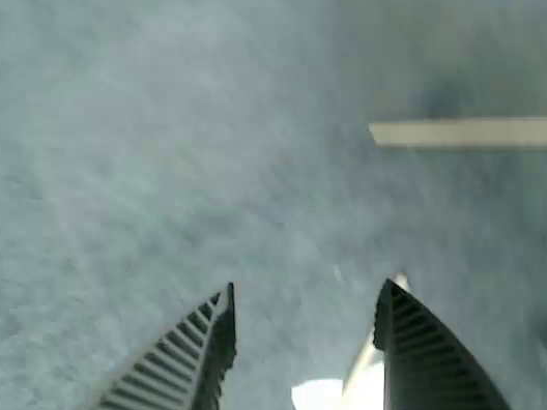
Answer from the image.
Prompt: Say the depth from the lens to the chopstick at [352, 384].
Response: 247 mm

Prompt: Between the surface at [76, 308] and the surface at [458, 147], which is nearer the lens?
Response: The surface at [458, 147]

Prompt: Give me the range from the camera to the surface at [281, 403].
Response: 256 mm

